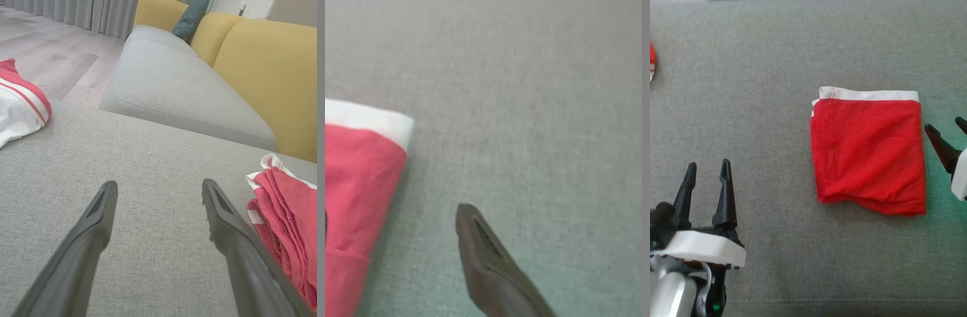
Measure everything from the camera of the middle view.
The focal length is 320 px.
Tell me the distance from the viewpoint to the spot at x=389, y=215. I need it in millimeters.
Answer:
164 mm.
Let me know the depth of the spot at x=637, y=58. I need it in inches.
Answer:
10 in.
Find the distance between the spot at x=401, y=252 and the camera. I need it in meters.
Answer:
0.15 m.
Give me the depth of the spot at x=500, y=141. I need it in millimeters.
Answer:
194 mm.
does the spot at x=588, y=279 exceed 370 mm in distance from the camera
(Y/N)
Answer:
N.
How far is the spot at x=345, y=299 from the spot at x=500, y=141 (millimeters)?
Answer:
120 mm.
